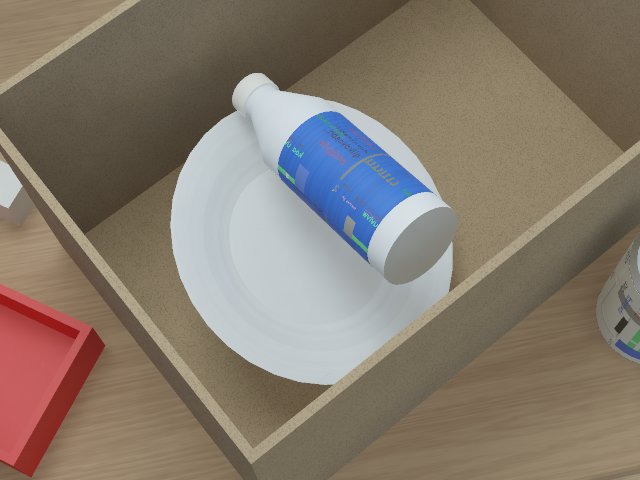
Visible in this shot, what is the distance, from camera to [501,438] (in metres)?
0.780

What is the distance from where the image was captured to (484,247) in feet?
2.717

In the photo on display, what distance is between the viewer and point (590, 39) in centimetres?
79.3

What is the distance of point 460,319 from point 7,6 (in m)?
0.494

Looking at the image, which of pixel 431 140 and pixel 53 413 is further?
pixel 431 140

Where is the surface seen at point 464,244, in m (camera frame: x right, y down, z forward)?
(0.107, 0.003, 0.829)

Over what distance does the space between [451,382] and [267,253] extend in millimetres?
162

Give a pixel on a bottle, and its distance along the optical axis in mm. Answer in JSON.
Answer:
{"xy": [348, 180], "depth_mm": 666}

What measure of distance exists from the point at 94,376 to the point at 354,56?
319mm

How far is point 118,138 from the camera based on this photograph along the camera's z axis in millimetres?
763

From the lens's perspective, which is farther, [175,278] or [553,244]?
[175,278]

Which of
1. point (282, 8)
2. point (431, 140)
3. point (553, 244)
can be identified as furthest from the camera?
point (431, 140)

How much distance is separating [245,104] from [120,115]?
8.3 cm

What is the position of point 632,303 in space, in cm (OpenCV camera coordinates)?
(20.1, 4.1, 72.3)

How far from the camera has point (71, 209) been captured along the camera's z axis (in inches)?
31.31

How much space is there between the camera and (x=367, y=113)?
0.870m

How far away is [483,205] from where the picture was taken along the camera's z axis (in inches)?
33.09

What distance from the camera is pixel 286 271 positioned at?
0.760 metres
